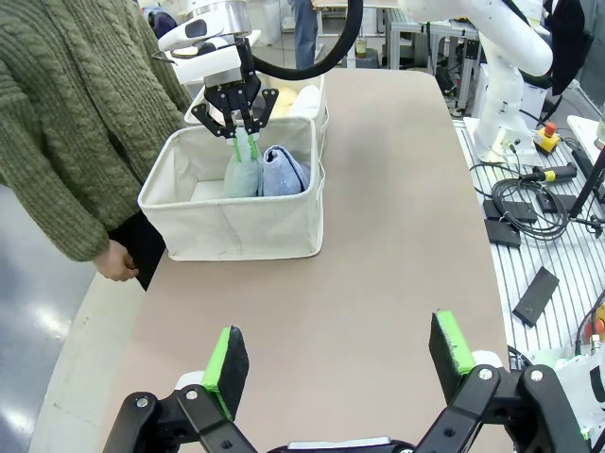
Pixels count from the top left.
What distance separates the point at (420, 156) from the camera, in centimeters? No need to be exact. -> 73 centimeters
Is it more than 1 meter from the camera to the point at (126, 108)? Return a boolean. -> False
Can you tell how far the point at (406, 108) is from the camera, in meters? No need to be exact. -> 0.86 meters
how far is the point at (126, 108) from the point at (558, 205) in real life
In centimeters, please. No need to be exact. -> 108 centimeters
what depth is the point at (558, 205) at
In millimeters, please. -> 750 millimeters
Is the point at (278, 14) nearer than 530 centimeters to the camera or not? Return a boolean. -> True
